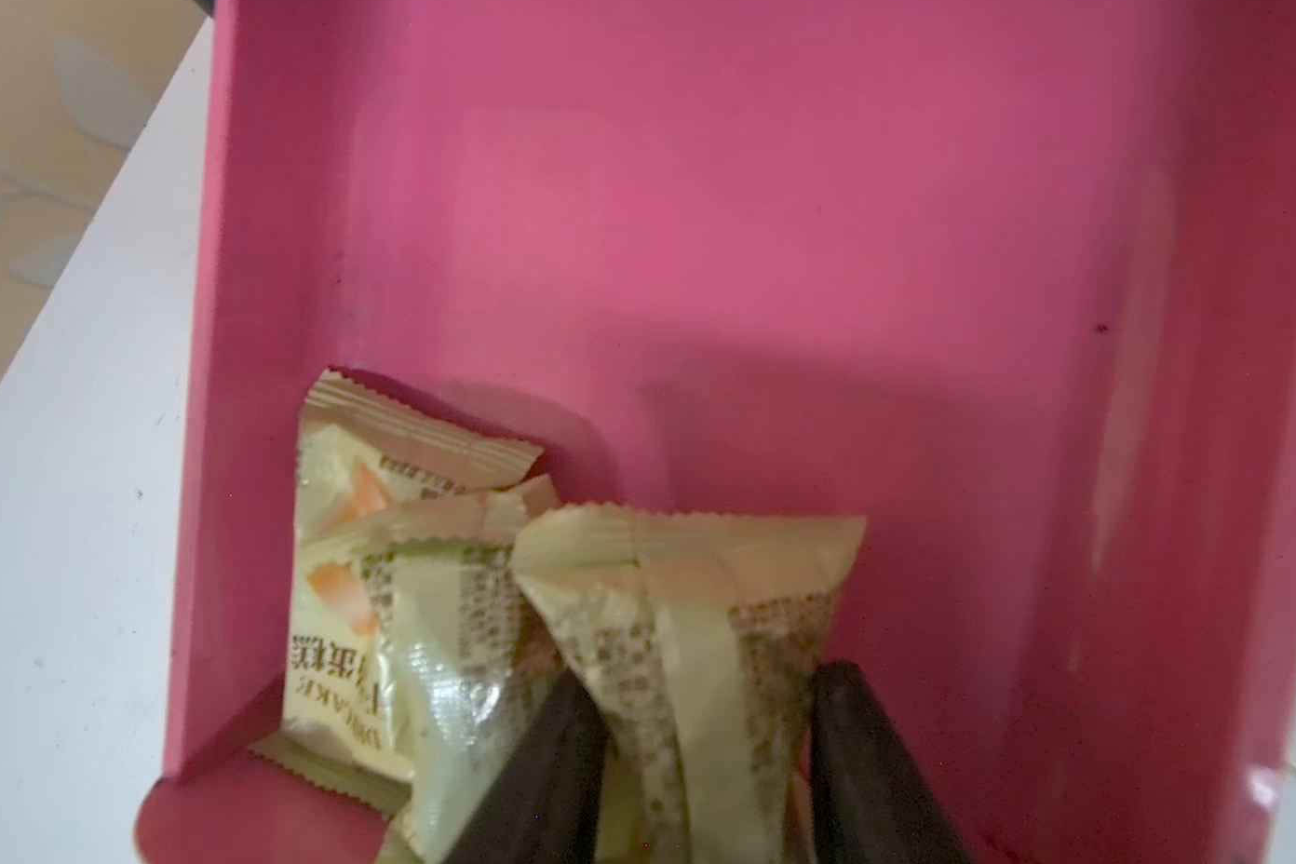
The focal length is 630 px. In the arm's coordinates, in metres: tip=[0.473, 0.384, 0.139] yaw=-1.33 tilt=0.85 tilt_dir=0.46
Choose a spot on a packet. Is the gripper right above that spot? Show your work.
Packet: at (713, 701)
Where the gripper would land: (696, 712)
Gap right in the picture ≈ 0.007 m
Gap up in the picture ≈ 0.004 m
Picture right, in the arm's axes = (cos(yaw), sin(yaw)) = (cos(-1.33), sin(-1.33)) = (0.238, -0.971)
Picture up, in the arm's axes = (-sin(yaw), cos(yaw)) = (0.971, 0.238)
Move = gap right · picture right + gap up · picture up = 0.007 · (0.238, -0.971) + 0.004 · (0.971, 0.238) = (0.006, -0.006) m
Goal = tip + move = (0.473, 0.384) + (0.006, -0.006) = (0.479, 0.378) m
Length of the move = √(0.006² + (-0.006)²) = 0.008 m
Lined up (within 0.02 m)? 0.008 < 0.02, so yes
